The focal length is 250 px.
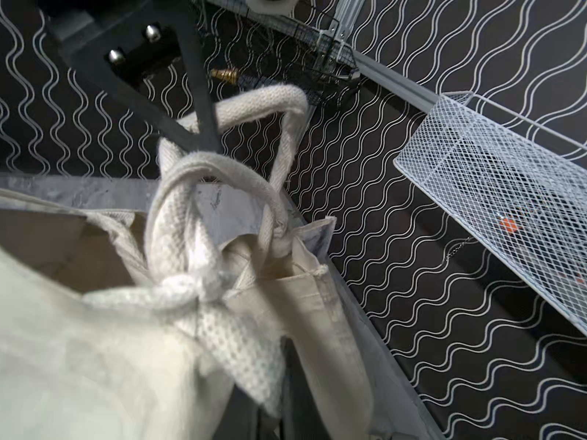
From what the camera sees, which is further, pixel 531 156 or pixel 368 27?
pixel 368 27

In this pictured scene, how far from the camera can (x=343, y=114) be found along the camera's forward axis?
0.642 m

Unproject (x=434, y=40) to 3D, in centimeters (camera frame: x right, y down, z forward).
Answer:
(25.8, -31.2, 47.7)

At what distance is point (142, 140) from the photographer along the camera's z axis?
0.555m

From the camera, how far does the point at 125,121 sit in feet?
1.677

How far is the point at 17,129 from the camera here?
0.423 m

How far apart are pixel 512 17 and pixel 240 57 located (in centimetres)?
47.7

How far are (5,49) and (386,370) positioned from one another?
2.797ft

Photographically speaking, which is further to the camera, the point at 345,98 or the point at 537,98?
the point at 345,98

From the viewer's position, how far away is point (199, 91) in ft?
0.433

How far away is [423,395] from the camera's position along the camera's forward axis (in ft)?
1.683

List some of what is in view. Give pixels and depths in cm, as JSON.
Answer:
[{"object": "half-formed knot", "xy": [192, 290], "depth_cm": 7.5}]

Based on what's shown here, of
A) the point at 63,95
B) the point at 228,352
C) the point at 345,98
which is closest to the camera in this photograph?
the point at 228,352

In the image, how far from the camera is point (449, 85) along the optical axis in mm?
463

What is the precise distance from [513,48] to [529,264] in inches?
12.54

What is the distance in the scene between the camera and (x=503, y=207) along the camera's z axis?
299 mm

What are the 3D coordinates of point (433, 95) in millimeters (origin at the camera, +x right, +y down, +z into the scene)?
(233, -197, 435)

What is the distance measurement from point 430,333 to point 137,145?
0.737m
